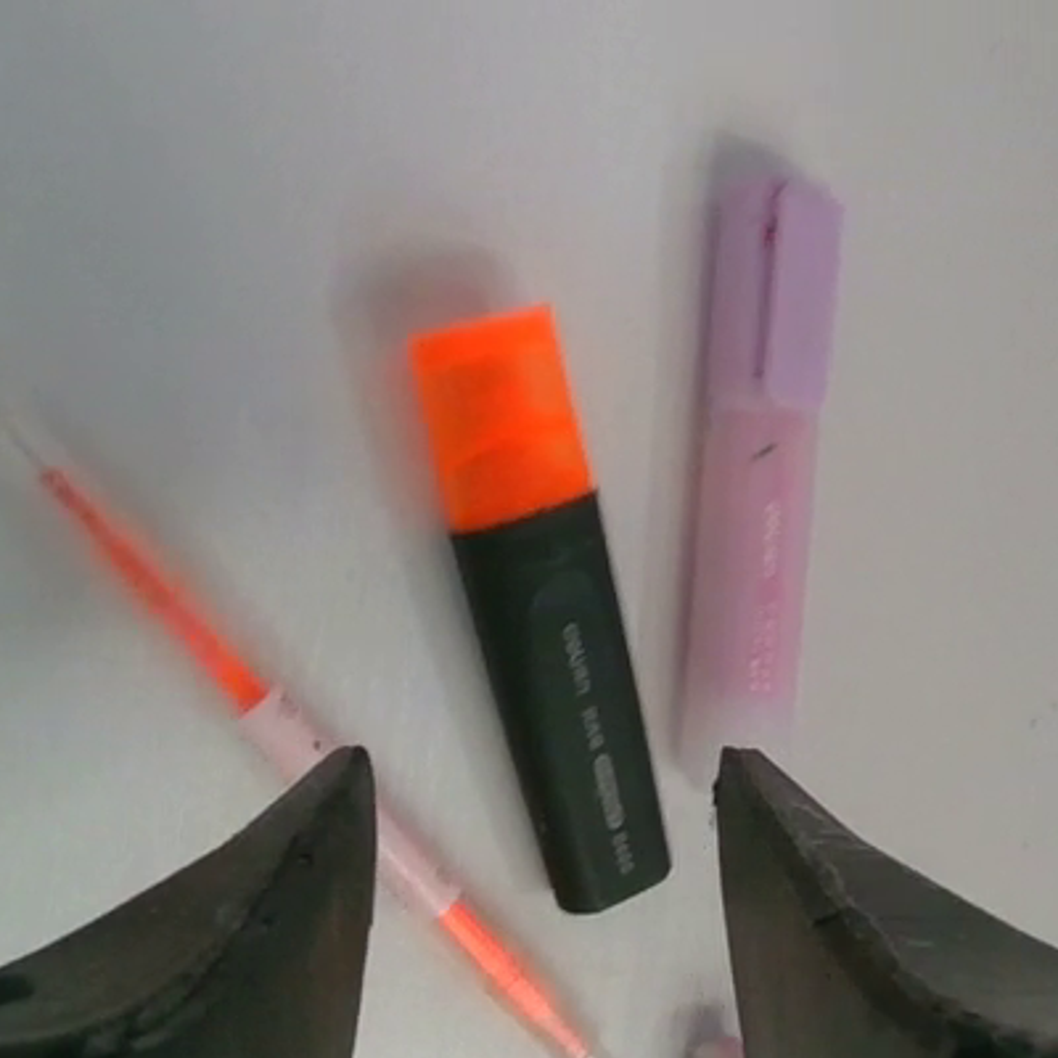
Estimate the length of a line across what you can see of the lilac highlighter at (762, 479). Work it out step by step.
True span: about 2.1 cm
Opposite edges: (700, 475), (811, 483)
Span in pixels = sqrt((811 - 700)^2 + (483 - 475)^2) = 111 px
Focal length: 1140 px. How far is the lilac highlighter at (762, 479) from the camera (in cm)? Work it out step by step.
Distance from the camera = focal length * true span / span in pixels = 1140 * 2.1 / 111 = 21.6 cm
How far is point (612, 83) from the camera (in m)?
0.207
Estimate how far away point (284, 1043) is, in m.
0.094
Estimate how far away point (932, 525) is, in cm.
25.4
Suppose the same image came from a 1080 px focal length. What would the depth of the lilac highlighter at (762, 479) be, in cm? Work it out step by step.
Distance from the camera = focal length * true span / span in pixels = 1080 * 2.1 / 111 = 20.4 cm
